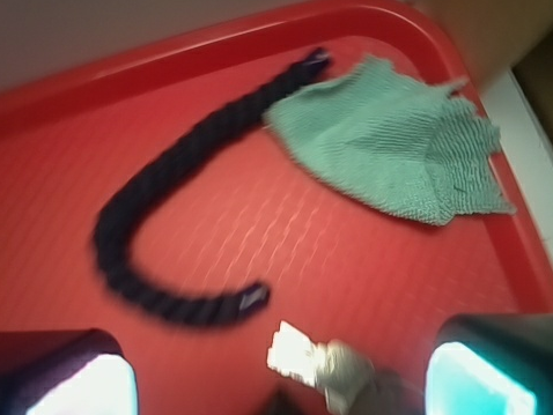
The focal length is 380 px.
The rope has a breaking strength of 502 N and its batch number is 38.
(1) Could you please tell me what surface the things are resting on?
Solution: They are resting on a red tray with a raised rim.
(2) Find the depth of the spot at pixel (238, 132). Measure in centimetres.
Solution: About 20.5 cm.
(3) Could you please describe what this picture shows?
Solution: A curved piece of dark twisted rope, a crumpled pale green cloth and a blurry whitish object lie on a red tray, with the gripper's fingers showing at the bottom corners.
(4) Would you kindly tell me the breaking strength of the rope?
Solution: The rope's breaking strength is 502 N.
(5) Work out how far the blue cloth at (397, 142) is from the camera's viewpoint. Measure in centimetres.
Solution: About 19.6 cm.
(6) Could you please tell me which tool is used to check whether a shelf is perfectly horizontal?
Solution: A spirit level
